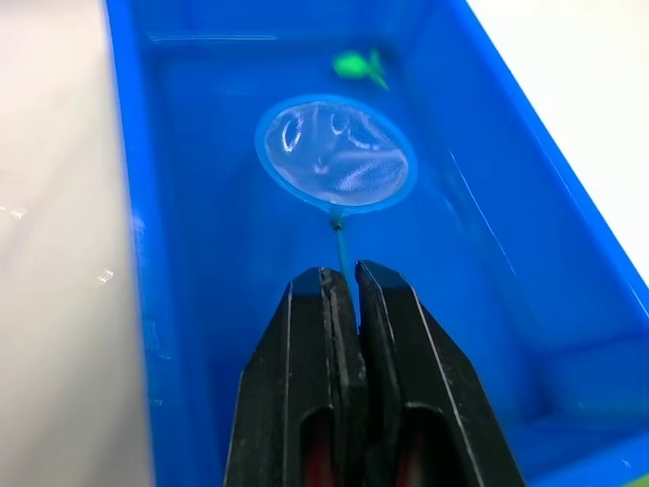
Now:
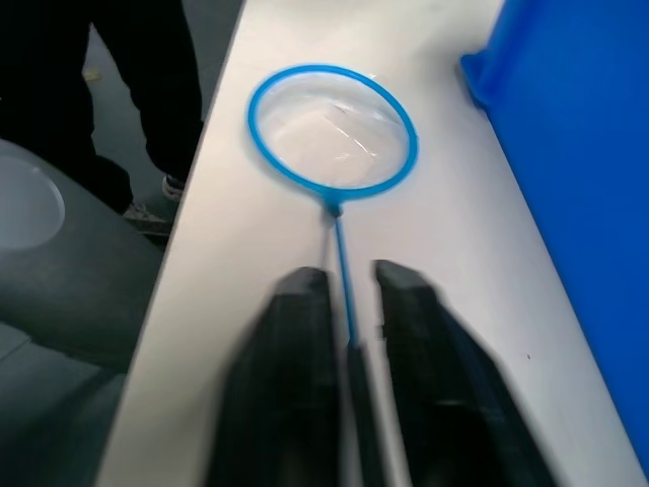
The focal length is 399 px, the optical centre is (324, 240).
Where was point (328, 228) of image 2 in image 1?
moved
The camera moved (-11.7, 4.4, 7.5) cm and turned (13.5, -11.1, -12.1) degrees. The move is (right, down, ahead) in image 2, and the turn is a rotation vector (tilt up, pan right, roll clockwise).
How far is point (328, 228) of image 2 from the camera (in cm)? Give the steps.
Match in image 1: it moved, so can't triangulate
Estimated depth ~ 14.4 cm
